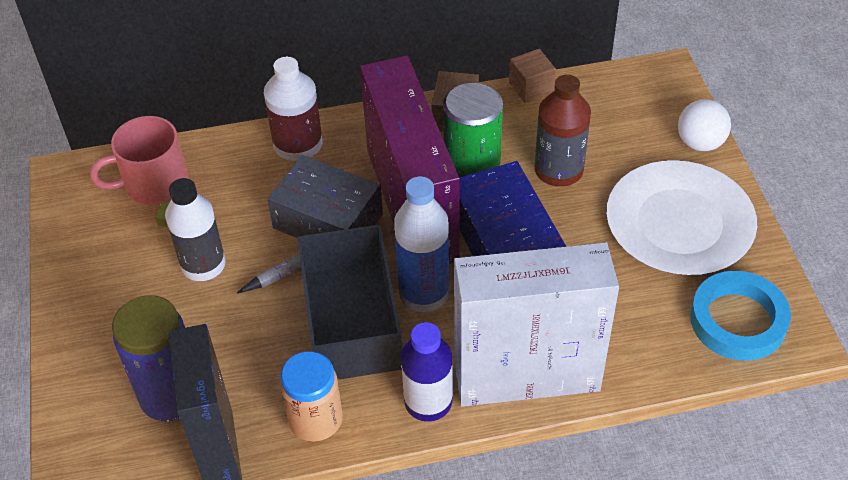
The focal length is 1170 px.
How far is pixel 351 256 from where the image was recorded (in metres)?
1.410

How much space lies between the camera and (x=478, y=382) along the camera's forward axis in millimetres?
1266

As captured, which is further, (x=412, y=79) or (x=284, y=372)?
(x=412, y=79)

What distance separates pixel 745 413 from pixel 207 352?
1254 millimetres

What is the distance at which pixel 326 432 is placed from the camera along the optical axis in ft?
4.153

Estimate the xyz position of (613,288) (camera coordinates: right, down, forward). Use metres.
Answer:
(0.187, 0.048, 1.157)

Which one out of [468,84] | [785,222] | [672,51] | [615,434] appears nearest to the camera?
[468,84]

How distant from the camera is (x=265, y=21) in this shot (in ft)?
6.004

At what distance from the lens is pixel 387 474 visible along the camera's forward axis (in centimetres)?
204.6

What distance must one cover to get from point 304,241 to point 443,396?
25.7 cm

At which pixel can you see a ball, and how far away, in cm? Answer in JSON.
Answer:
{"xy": [704, 125], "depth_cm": 148.4}

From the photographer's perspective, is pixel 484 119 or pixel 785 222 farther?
pixel 785 222

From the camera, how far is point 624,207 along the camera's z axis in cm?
146.3

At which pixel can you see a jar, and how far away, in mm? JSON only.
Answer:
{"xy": [148, 352], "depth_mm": 1192}

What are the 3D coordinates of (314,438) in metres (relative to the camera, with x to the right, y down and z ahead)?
(-0.118, 0.215, 1.269)

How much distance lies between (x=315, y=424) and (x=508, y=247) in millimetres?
308

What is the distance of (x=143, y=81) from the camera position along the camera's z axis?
6.139 feet

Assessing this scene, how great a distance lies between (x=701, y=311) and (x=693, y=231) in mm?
136

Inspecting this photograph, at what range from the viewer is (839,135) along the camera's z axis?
2.522 metres
